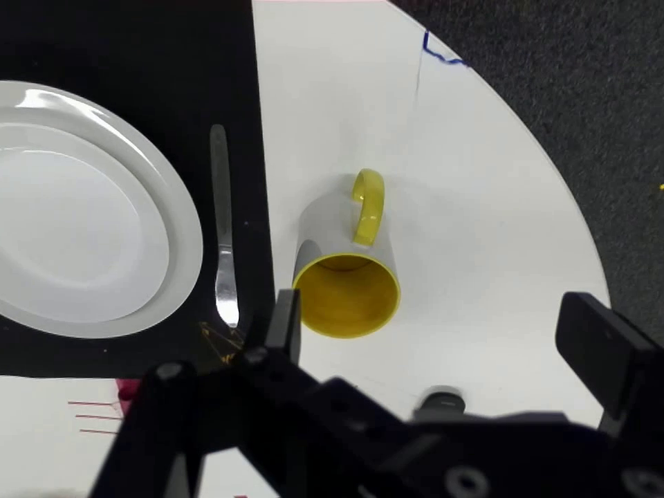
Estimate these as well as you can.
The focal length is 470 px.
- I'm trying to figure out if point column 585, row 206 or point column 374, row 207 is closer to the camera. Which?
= point column 374, row 207
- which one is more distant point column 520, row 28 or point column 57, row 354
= point column 520, row 28
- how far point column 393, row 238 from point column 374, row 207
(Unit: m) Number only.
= 0.091
